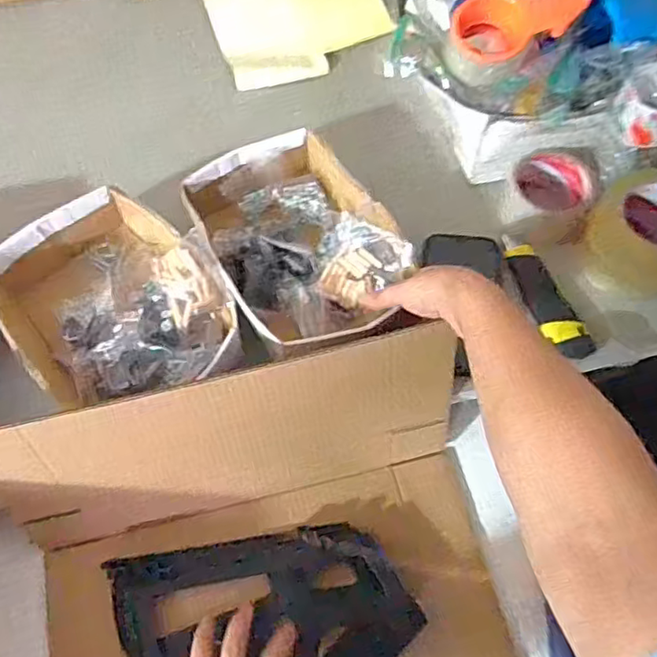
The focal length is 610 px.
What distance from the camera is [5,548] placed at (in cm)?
63.6

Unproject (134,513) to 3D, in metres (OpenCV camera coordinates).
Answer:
(-0.201, 0.191, 0.620)

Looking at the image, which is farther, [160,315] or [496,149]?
[496,149]

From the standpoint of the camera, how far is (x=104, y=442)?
22.96 inches

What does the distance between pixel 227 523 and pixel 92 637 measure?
0.17 m

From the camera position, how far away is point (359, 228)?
0.63 meters

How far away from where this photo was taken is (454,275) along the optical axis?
501 mm

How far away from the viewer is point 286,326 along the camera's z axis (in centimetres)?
63.5

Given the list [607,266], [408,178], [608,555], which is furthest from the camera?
[408,178]

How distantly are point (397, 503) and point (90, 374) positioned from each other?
344 mm

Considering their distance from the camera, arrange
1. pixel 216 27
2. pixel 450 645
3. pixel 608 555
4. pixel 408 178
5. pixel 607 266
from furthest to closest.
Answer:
pixel 216 27 → pixel 408 178 → pixel 607 266 → pixel 450 645 → pixel 608 555

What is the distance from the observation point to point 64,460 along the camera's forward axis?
55.7 cm

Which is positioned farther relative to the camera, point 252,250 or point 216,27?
point 216,27

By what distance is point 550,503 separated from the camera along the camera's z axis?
0.36 meters

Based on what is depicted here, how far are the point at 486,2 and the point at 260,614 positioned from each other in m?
0.68

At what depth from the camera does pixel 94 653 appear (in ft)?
1.91

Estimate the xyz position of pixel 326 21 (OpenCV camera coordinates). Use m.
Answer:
(-0.004, -0.427, 0.842)

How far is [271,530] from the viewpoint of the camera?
24.83 inches

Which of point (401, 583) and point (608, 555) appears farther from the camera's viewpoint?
point (401, 583)

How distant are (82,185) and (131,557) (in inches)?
18.50

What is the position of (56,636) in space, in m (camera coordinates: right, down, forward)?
(-0.268, 0.302, 0.583)

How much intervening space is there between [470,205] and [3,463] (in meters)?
0.56

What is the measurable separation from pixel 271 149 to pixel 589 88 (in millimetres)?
356
